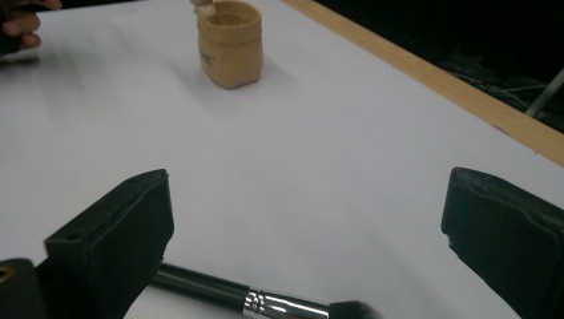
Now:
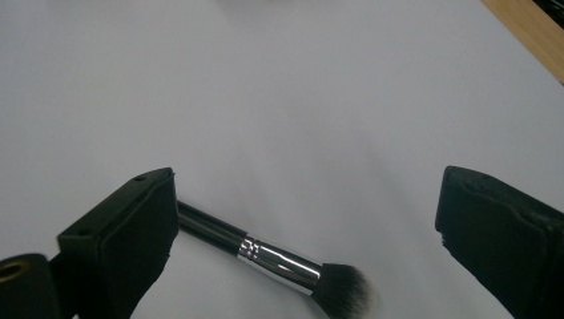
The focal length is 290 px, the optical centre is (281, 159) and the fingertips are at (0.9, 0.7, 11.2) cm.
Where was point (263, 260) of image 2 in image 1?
[270, 311]
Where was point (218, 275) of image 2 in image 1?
out of view
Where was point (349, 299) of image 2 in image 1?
out of view
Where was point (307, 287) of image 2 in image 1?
out of view
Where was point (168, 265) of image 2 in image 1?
out of view
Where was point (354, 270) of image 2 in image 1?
[361, 303]
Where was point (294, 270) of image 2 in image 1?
[303, 315]
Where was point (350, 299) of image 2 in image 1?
out of view
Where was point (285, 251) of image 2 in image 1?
[290, 298]
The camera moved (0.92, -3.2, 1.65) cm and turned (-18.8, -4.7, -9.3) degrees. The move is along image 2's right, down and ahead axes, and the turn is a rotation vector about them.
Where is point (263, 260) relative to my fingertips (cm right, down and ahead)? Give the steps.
In image 1: (270, 311)
Lens distortion: small
Without the rotation = (270, 311) rotated by (18.8, 4.7, 9.3) degrees = (279, 203)
Disparity in y = 203 - 260 = -57 px
Pixels from centre = 203 - 159 = 44 px
Depth = (focal length * move down - pixels from centre * move ahead) / disparity = (290 * (-3.2) - 44 * 1.65) / (-57) = (-928 - 72.6) / (-57) = -1000.6 / (-57) = 17.6 cm
Right of the camera = (x - centre x) * depth / focal length = (263 - 281) * 17.6 / 290 = -1.1 cm
Down from the camera = (y - centre y) * depth / focal length = (260 - 159) * 17.6 / 290 = 6.1 cm
Offset = (right, down, depth) - fingertips = (-1.1, 6.1, 17.6) - (0.9, 0.7, 11.2) = (-2.0, 5.4, 6.4) cm
Would closing now pinch that exact spot? no
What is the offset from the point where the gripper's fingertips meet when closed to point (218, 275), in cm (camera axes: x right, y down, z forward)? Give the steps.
In image 1: out of view, so can't triangulate
Depth by eye: about 18.4 cm
Right of the camera = (x - centre x) * depth / focal length = (218 - 281) * 18.4 / 290 = -4.0 cm
Down from the camera = (y - centre y) * depth / focal length = (275 - 159) * 18.4 / 290 = 7.4 cm
Offset = (right, down, depth) - fingertips = (-4.0, 7.4, 18.4) - (0.9, 0.7, 11.2) = (-4.9, 6.7, 7.2) cm
Would closing now pinch that exact spot? no
